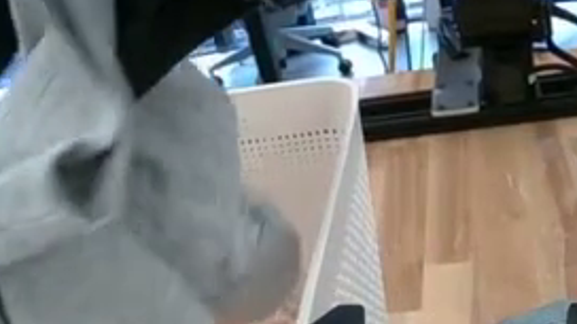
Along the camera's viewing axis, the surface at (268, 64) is 2.428m out.
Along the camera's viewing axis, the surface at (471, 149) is 0.682m out.
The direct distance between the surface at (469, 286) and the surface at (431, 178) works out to 0.166m.
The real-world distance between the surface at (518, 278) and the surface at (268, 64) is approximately 1.986m.
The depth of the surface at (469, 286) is 0.510m.
